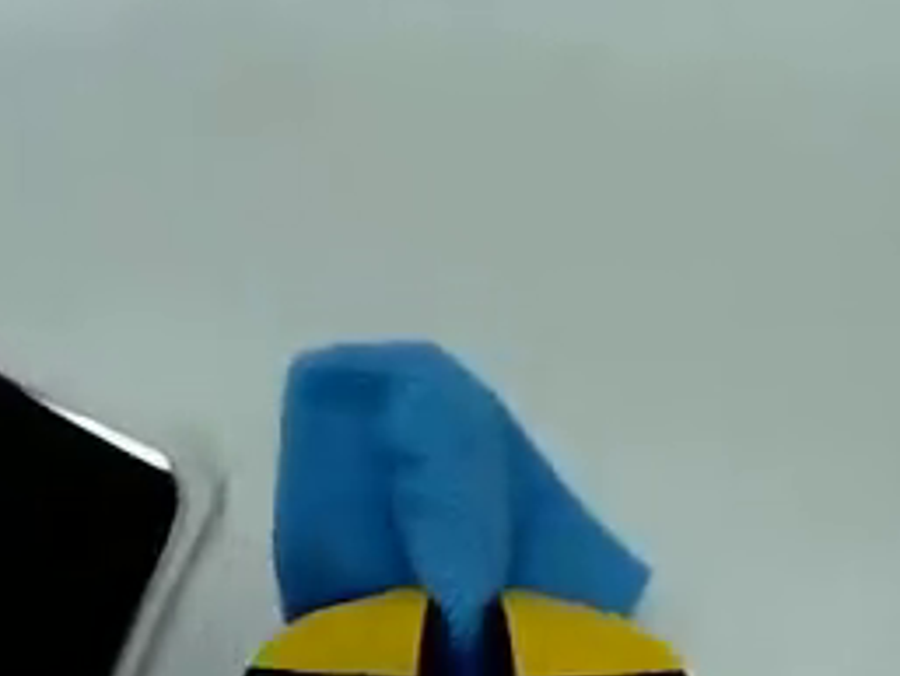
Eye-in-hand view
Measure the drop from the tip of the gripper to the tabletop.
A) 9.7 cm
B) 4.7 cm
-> B) 4.7 cm
